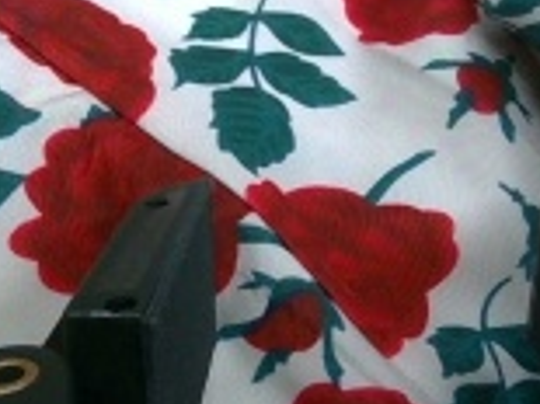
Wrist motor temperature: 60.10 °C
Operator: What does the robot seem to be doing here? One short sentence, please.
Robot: It seems to be handling or folding a piece of fabric.
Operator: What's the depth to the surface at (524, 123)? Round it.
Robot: around 5 inches
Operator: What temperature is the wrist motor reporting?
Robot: 60.10 °C
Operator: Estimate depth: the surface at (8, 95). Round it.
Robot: around 5 inches
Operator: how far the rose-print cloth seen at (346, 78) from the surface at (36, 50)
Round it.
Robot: around 2 inches
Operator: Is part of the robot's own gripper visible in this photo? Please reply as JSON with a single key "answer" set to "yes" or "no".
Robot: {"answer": "yes"}
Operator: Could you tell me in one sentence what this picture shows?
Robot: A black gripper part is in front of white fabric printed with red roses and dark green leaves, with a diagonal edge or fold running across it.
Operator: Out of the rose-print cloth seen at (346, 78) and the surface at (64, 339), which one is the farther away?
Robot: the rose-print cloth seen at (346, 78)
